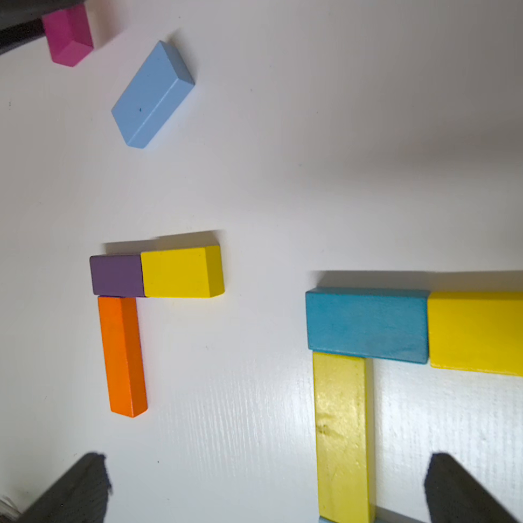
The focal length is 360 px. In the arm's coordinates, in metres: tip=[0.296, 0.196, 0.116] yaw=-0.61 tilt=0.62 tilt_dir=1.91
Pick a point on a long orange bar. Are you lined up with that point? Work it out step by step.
Long orange bar: at (118, 313)
Spot straight below the gripper: (362, 364)
Offset right in the picture ≈ -0.181 m
Offset up in the picture ≈ 0.003 m
Picture right, in the arm's axes = (cos(yaw), sin(yaw)) = (cos(-0.61), sin(-0.61)) = (0.820, -0.573)
Picture up, in the arm's axes = (-sin(yaw), cos(yaw)) = (0.573, 0.820)
Move = offset right × picture right + offset up × picture up = -0.181 × (0.820, -0.573) + 0.003 × (0.573, 0.820) = (-0.147, 0.106) m
New position = tip + move = (0.296, 0.196) + (-0.147, 0.106) = (0.149, 0.302) m
Length of the move = √((-0.147)² + 0.106²) = 0.181 m
Lined up (within 0.02 m)? 0.181 ≥ 0.02, so no
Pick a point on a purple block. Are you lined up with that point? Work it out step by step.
Purple block: at (114, 270)
Spot straight below the gripper: (362, 364)
Offset right in the picture ≈ -0.182 m
Offset up in the picture ≈ 0.032 m
Picture right, in the arm's axes = (cos(yaw), sin(yaw)) = (cos(-0.61), sin(-0.61)) = (0.820, -0.573)
Picture up, in the arm's axes = (-sin(yaw), cos(yaw)) = (0.573, 0.820)
Move = offset right × picture right + offset up × picture up = -0.182 × (0.820, -0.573) + 0.032 × (0.573, 0.820) = (-0.131, 0.131) m
New position = tip + move = (0.296, 0.196) + (-0.131, 0.131) = (0.165, 0.327) m
Length of the move = √((-0.131)² + 0.131²) = 0.185 m
Lined up (within 0.02 m)? 0.185 ≥ 0.02, so no
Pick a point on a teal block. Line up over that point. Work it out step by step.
Teal block: at (359, 322)
Spot straight below the gripper: (362, 364)
Offset right in the picture ≈ -0.002 m
Offset up in the picture ≈ 0.020 m
Picture right, in the arm's axes = (cos(yaw), sin(yaw)) = (cos(-0.61), sin(-0.61)) = (0.820, -0.573)
Picture up, in the arm's axes = (-sin(yaw), cos(yaw)) = (0.573, 0.820)
Move = offset right × picture right + offset up × picture up = -0.002 × (0.820, -0.573) + 0.020 × (0.573, 0.820) = (0.010, 0.018) m
New position = tip + move = (0.296, 0.196) + (0.010, 0.018) = (0.306, 0.214) m
Length of the move = √(0.010² + 0.018²) = 0.021 m
Lined up before moving (within 0.02 m)? 0.021 ≥ 0.02, so no
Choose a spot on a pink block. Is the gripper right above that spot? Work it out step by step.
Pink block: at (68, 32)
Spot straight below the gripper: (362, 364)
Offset right in the picture ≈ -0.190 m
Offset up in the picture ≈ 0.177 m
Picture right, in the arm's axes = (cos(yaw), sin(yaw)) = (cos(-0.61), sin(-0.61)) = (0.820, -0.573)
Picture up, in the arm's axes = (-sin(yaw), cos(yaw)) = (0.573, 0.820)
Move = offset right × picture right + offset up × picture up = -0.190 × (0.820, -0.573) + 0.177 × (0.573, 0.820) = (-0.054, 0.254) m
New position = tip + move = (0.296, 0.196) + (-0.054, 0.254) = (0.242, 0.450) m
Length of the move = √((-0.054)² + 0.254²) = 0.260 m
Lined up (within 0.02 m)? 0.260 ≥ 0.02, so no
